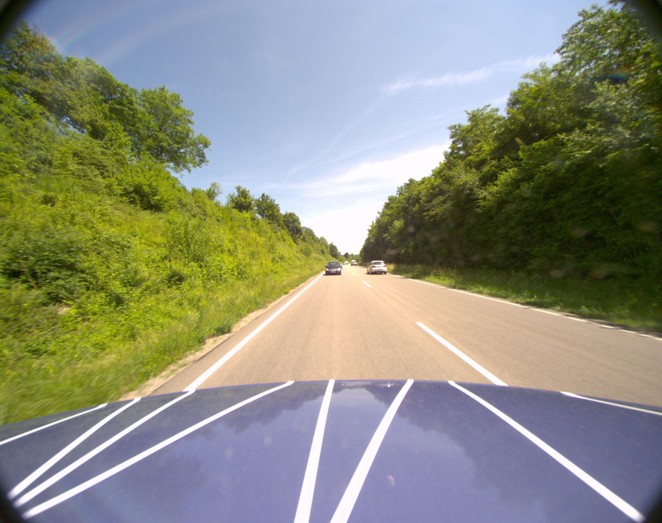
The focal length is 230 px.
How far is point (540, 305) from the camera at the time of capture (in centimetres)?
787

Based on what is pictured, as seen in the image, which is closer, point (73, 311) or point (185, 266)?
point (73, 311)

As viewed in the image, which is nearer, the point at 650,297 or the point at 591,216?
the point at 650,297

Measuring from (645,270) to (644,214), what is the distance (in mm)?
2144

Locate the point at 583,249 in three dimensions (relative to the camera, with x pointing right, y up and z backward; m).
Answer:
(12.00, 0.69, -11.10)

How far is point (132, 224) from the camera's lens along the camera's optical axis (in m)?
15.0

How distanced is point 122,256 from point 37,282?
108 inches

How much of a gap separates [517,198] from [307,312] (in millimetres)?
13785

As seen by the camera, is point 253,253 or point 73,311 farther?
point 253,253

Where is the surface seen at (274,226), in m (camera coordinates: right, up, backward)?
(-15.59, 10.29, -63.31)

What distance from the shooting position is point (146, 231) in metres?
15.6

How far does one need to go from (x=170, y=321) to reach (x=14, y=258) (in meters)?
3.86

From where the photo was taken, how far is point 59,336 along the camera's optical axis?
17.8ft

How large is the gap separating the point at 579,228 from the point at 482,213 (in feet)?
19.7

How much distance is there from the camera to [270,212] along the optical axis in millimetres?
62487

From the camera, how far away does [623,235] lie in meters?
8.84

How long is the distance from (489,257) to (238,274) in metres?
17.7

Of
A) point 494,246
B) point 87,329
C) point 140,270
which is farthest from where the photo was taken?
point 494,246

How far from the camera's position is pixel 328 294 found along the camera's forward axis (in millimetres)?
11626

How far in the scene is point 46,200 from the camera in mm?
10954

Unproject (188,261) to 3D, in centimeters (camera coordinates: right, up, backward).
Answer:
(-766, 12, -1238)

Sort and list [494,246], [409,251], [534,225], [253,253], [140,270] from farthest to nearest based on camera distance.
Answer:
[409,251], [253,253], [494,246], [534,225], [140,270]

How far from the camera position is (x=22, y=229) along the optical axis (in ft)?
22.1
